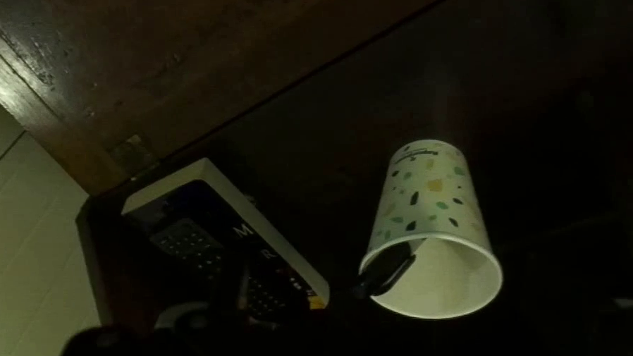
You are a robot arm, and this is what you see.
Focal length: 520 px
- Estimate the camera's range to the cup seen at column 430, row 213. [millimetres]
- about 329 millimetres
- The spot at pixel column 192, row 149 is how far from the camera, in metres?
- about 0.443 metres
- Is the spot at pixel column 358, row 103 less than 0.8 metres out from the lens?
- yes
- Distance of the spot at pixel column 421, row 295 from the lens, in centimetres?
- about 37.1 centimetres
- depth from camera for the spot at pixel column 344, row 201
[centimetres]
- about 45.8 centimetres
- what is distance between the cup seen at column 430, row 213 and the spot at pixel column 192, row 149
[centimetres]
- about 21.7 centimetres
